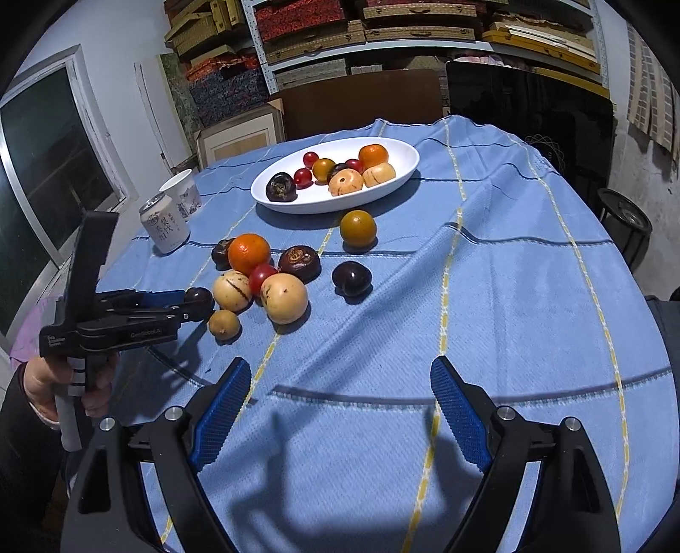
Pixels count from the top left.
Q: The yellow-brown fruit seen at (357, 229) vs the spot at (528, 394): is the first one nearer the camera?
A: nope
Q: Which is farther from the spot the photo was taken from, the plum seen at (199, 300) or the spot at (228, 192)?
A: spot at (228, 192)
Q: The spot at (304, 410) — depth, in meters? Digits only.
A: 0.164
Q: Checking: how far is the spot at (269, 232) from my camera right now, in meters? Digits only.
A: 0.323
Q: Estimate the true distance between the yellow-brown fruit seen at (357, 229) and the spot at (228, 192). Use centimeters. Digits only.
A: 35.9
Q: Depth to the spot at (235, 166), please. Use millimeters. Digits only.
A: 601
